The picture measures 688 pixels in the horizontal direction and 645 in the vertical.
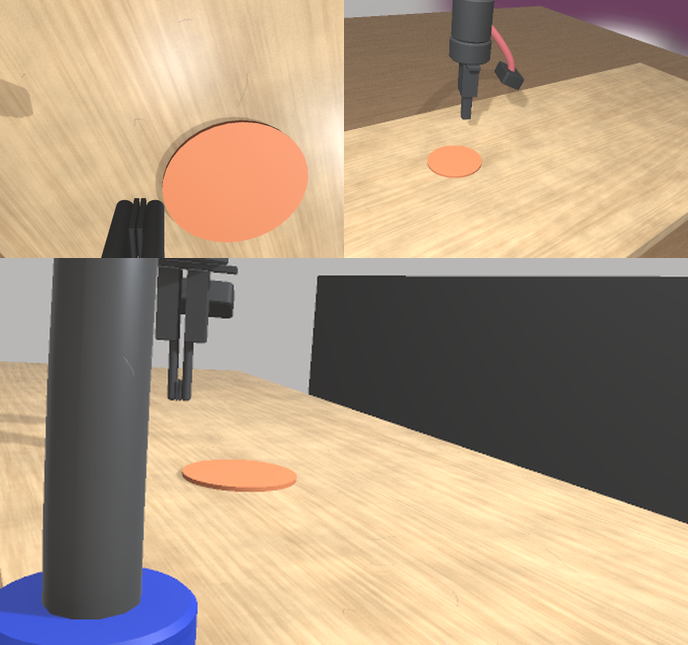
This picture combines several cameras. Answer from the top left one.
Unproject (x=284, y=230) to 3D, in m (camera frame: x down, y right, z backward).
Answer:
(0.081, 0.089, -0.184)

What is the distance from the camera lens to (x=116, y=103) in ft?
0.465

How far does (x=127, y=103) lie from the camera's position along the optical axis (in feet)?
0.466

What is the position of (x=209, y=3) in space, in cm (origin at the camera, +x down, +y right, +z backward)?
(-6.5, 2.0, -12.4)

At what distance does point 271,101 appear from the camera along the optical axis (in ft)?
0.475

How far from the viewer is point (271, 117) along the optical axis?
14.8 cm

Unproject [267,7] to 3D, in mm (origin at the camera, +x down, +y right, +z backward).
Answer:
(-64, 49, -126)

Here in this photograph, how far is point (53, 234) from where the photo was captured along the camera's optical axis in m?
0.179

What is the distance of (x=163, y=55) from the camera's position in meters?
0.133

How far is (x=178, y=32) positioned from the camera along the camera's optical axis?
0.129m

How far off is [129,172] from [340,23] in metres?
0.151

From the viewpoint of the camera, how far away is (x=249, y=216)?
0.172 m

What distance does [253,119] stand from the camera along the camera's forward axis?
0.149m

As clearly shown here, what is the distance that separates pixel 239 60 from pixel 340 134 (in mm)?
85

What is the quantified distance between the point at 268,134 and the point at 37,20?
0.148 metres
